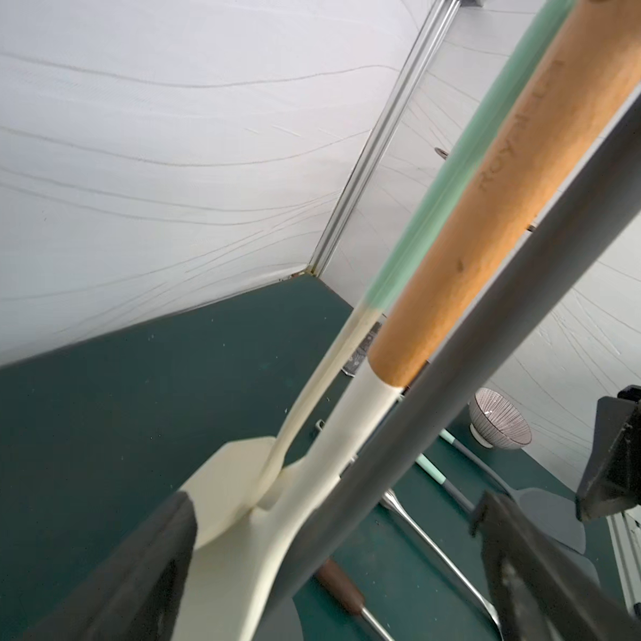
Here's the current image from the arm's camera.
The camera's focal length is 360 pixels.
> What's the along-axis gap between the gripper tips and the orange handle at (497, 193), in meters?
About 0.028 m along the axis.
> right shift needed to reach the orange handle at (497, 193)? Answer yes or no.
yes
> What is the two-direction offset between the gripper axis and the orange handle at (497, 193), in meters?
Move the gripper 0.039 m right and 0.072 m up.
